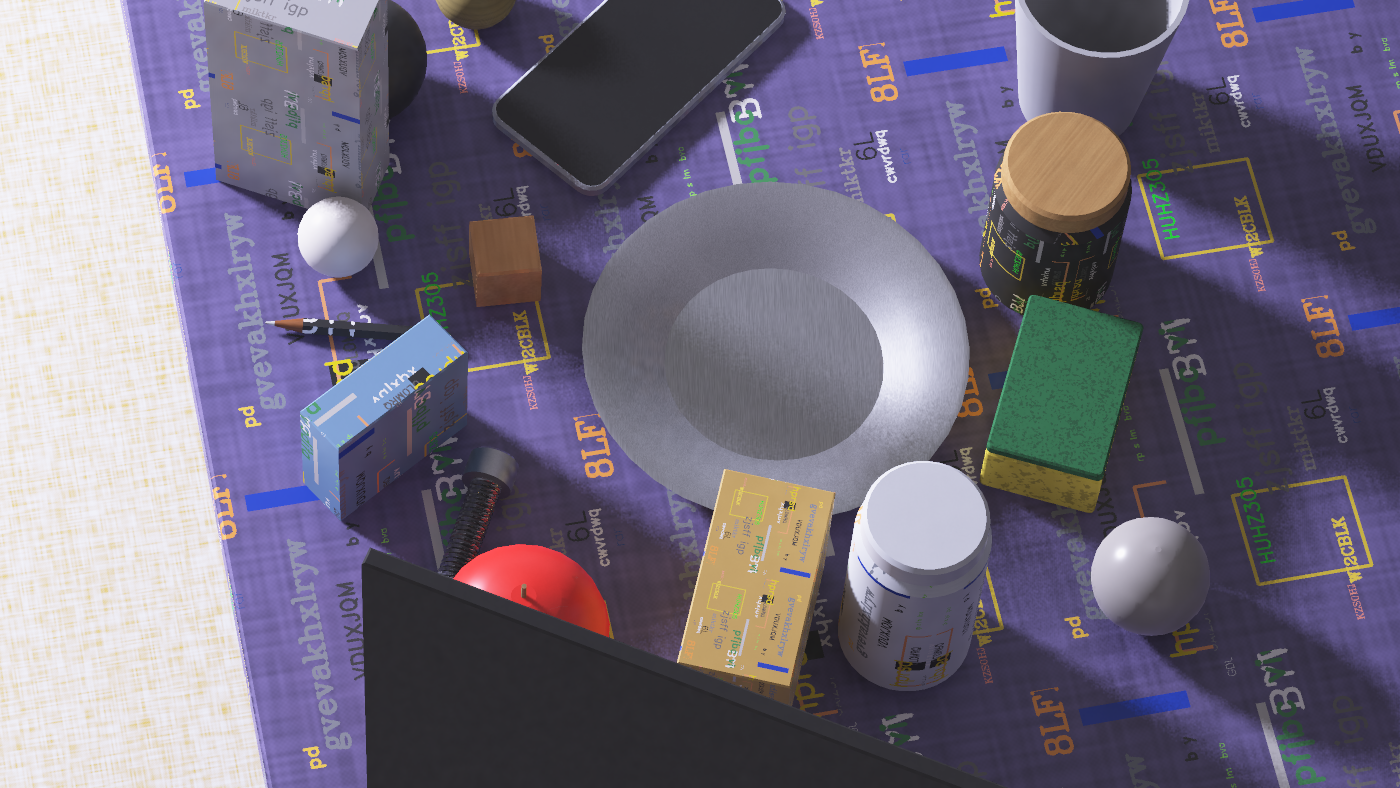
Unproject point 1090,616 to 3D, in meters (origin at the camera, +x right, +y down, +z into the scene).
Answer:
(0.188, 0.107, 2.383)

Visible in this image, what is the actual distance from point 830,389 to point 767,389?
31 millimetres

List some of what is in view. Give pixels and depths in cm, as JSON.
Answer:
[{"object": "ball", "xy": [338, 237], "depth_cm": 242.1}]

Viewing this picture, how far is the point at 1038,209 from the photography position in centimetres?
237.6

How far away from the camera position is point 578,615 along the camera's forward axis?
2294mm

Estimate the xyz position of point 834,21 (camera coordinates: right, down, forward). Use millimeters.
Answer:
(69, -191, 2540)

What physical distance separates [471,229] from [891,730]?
326 millimetres

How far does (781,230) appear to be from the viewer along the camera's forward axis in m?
2.465

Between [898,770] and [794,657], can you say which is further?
[794,657]

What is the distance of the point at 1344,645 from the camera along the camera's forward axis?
2382 mm

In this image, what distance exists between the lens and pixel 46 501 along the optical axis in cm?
318.4

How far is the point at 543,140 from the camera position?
2.487 meters

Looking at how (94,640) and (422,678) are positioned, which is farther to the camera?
(94,640)

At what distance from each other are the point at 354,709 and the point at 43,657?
82.9cm

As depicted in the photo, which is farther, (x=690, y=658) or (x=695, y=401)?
(x=695, y=401)

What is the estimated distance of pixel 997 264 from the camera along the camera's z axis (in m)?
2.435

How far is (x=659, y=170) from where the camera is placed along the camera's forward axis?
2.492 m

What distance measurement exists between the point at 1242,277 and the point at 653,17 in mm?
328
